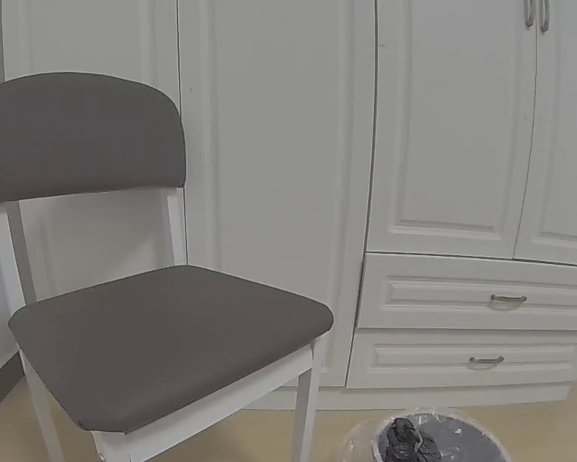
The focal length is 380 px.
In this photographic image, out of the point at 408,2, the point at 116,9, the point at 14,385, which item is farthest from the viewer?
the point at 14,385

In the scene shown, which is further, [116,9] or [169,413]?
[116,9]

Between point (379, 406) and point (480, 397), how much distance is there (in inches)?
12.58

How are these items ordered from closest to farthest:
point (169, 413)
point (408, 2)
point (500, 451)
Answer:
point (169, 413) < point (500, 451) < point (408, 2)

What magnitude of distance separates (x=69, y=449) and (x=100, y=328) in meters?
0.55

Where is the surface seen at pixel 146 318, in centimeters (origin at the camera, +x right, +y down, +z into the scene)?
(-18.6, 11.2, 47.1)

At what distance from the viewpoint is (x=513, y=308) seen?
0.93 meters

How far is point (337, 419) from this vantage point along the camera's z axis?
941 mm

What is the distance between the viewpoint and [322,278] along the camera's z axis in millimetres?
879

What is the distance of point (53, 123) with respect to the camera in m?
0.54

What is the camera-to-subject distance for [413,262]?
34.77 inches

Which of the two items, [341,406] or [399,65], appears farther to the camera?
[341,406]

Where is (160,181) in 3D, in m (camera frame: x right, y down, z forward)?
(-0.240, -0.101, 0.711)

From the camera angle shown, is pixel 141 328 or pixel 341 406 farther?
pixel 341 406

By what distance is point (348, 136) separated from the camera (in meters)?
0.82

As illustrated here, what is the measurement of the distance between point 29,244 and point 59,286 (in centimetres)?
12.4

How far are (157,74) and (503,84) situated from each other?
75.1 cm

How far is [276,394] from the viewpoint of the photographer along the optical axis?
0.95 meters

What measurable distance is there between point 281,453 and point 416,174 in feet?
2.31

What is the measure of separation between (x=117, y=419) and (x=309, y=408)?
14.61 inches

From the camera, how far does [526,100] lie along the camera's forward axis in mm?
850

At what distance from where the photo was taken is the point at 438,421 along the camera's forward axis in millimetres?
609

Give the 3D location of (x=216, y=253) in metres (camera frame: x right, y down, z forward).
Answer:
(-0.158, 0.047, 0.841)
